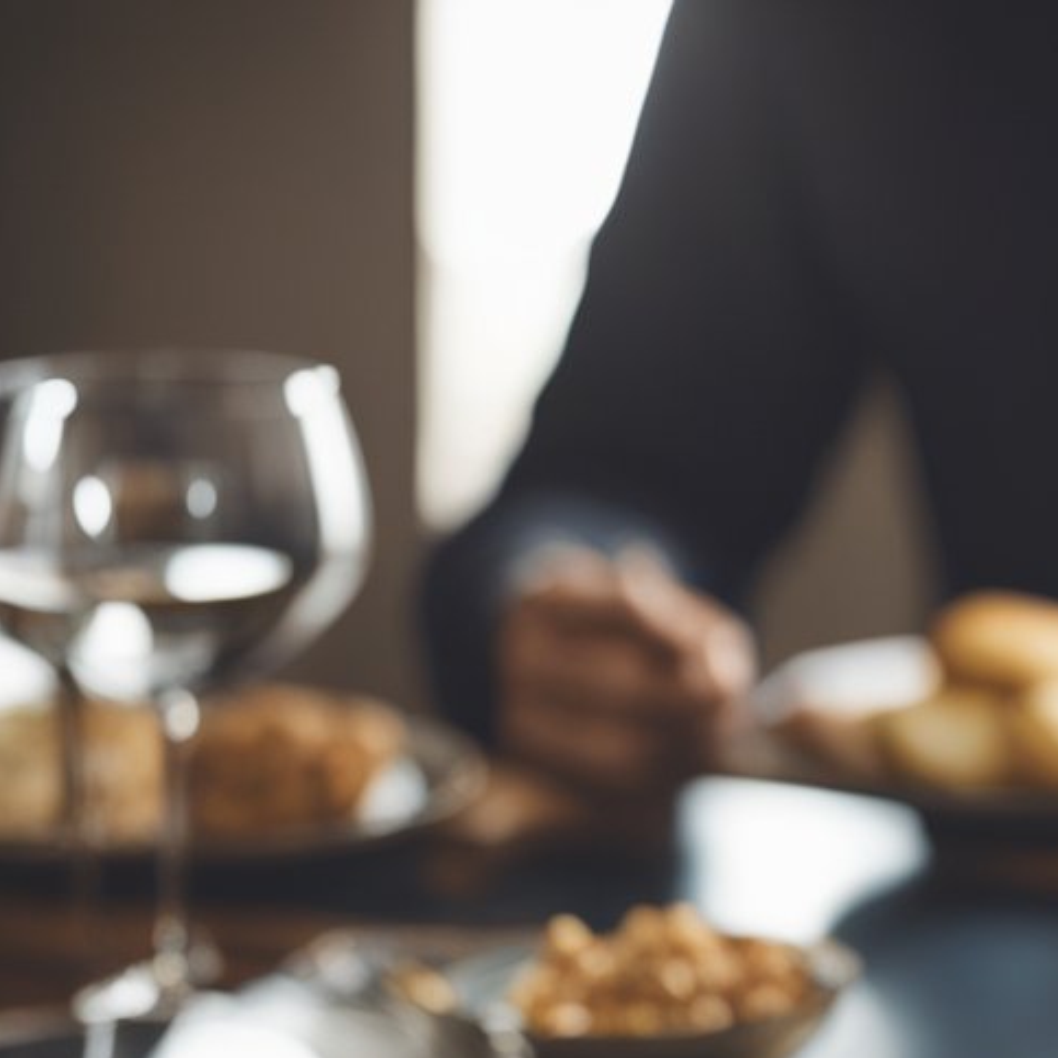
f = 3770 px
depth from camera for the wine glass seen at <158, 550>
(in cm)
roughly 103.8 centimetres
